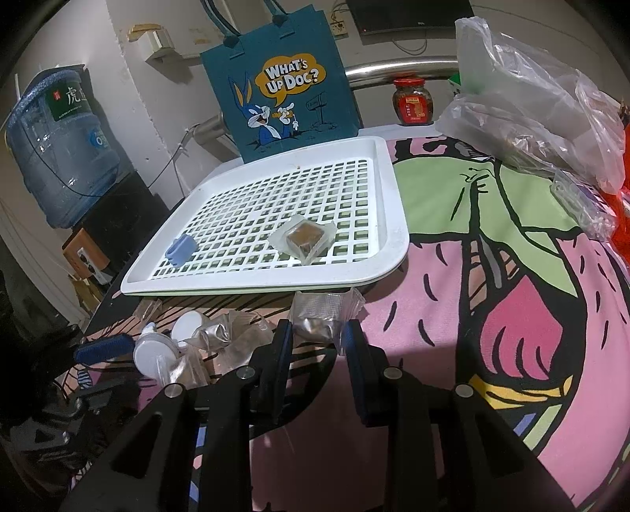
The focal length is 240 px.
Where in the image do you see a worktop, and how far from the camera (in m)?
(512,276), 0.127 m

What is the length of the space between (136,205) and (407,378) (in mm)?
643

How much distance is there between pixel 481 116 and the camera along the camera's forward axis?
222 mm

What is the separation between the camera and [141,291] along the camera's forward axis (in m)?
0.194

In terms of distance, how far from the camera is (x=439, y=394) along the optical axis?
67 mm

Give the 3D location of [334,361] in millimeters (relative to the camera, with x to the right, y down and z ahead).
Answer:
(10, 58, 136)

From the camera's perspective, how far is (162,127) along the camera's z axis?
43.3 centimetres

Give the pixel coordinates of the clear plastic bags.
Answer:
[532,102]

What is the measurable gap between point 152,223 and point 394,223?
0.606 meters

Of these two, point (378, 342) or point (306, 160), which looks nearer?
point (378, 342)

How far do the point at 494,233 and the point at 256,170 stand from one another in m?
0.329

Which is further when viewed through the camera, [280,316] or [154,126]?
[154,126]

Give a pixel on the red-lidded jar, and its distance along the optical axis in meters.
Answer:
[414,101], 0.359 meters

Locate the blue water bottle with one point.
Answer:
[59,146]

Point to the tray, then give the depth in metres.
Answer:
(388, 221), 0.155 metres

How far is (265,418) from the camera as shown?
63 mm

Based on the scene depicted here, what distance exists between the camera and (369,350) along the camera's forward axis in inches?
3.69

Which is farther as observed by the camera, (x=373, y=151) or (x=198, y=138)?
(x=198, y=138)

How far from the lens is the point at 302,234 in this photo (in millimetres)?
182

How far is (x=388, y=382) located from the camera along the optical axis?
2.90 inches

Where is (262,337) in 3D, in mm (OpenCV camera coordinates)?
(-33, 44, 139)

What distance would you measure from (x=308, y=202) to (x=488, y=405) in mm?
240

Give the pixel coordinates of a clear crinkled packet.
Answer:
[321, 315]
